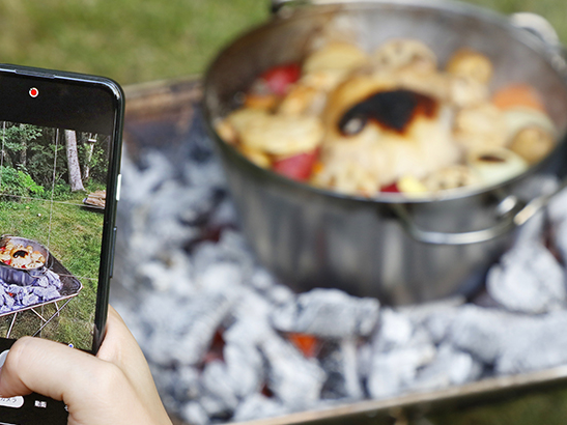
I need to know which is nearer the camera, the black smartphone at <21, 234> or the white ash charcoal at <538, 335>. The black smartphone at <21, 234> and the white ash charcoal at <538, 335> differ in depth, and the closer of them is the black smartphone.
